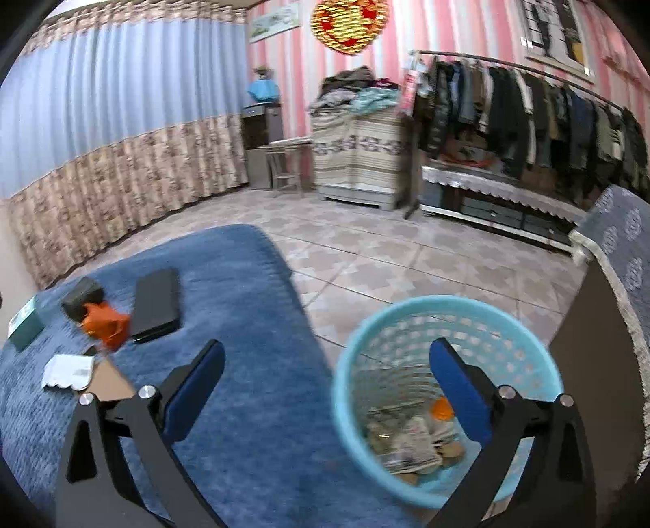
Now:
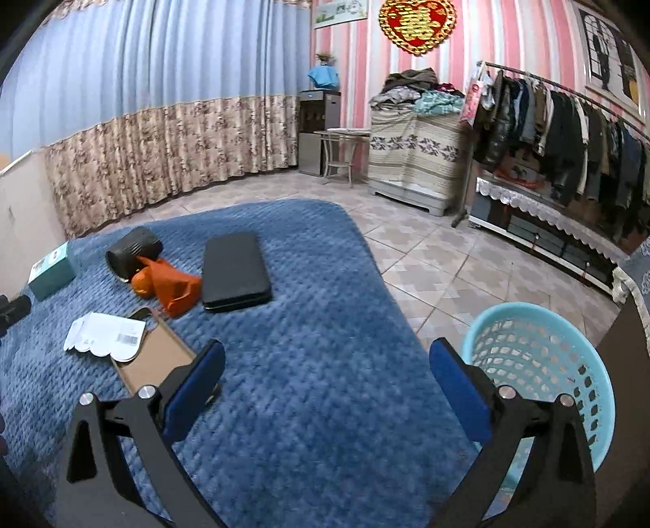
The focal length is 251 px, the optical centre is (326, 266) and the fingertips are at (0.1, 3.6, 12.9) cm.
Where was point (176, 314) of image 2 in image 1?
[115, 348]
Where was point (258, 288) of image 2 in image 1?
[169, 318]
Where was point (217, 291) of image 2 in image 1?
[140, 325]
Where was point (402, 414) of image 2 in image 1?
[271, 420]
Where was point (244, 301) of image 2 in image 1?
[159, 331]
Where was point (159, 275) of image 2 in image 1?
[98, 318]
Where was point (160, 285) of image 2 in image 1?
[99, 326]
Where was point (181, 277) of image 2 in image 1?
[114, 317]
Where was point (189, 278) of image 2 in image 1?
[120, 316]
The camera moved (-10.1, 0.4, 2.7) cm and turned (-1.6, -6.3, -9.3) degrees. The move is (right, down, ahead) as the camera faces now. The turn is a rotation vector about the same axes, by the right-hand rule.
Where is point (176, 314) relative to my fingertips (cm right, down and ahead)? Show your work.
In image 1: (115, 348)
Lens distortion: too large to triangulate
Estimated depth: about 23.1 cm
Right of the camera: about -16.0 cm
Down from the camera: about 5.1 cm
Offset = (right, down, depth) - fingertips = (-16.0, 5.1, 23.1) - (0.1, 3.6, 12.9) = (-16.1, 1.5, 10.2) cm
Between the fingers? no
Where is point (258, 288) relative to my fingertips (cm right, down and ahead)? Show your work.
In image 1: (169, 318)
Lens distortion: too large to triangulate
Estimated depth: about 25.4 cm
Right of the camera = (x - centre x) * depth / focal length = (258 - 326) * 25.4 / 251 = -6.9 cm
Down from the camera = (y - centre y) * depth / focal length = (288 - 266) * 25.4 / 251 = 2.2 cm
Offset = (right, down, depth) - fingertips = (-6.9, 2.2, 25.4) - (0.1, 3.6, 12.9) = (-7.0, -1.4, 12.5) cm
Between the fingers? no
